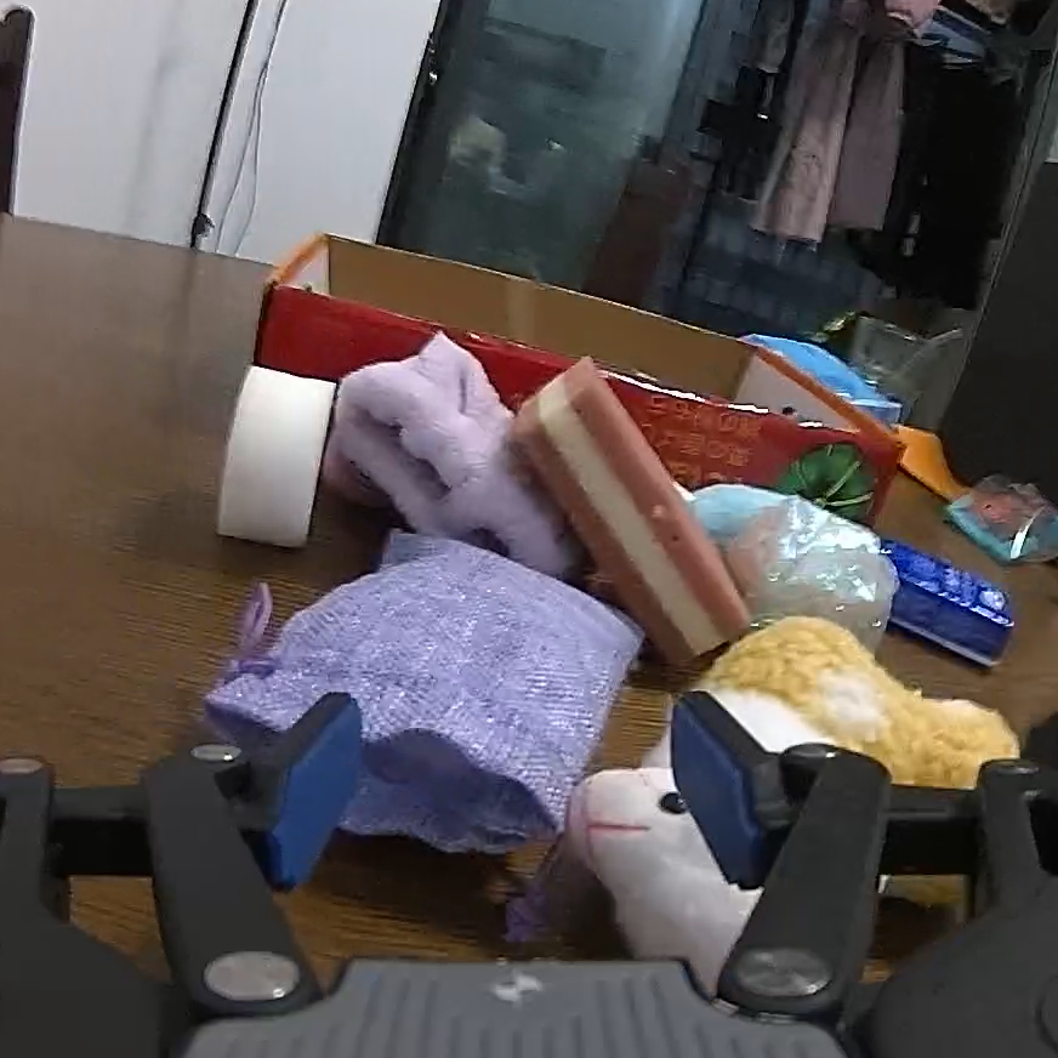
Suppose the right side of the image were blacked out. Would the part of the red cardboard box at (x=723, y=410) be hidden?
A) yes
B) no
A
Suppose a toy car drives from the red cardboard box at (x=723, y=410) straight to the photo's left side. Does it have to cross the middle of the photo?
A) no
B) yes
B
